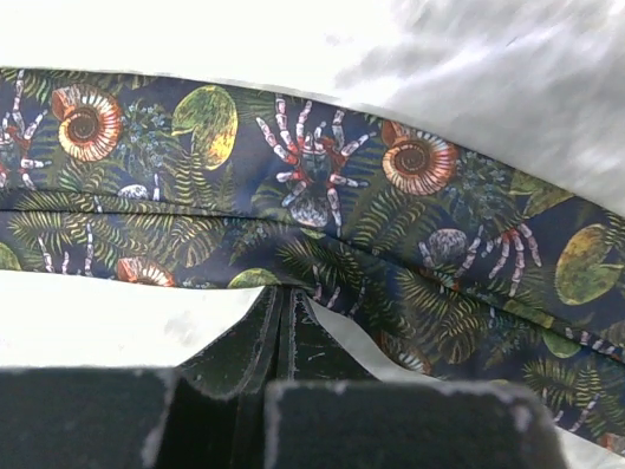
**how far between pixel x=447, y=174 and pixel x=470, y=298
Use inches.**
1.6 in

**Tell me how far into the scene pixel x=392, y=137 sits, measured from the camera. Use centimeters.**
12.9 cm

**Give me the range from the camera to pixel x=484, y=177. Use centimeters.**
13.0 cm

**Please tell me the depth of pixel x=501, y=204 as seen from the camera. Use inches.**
5.2 in

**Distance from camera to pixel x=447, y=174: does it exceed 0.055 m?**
yes

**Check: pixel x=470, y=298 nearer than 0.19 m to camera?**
yes

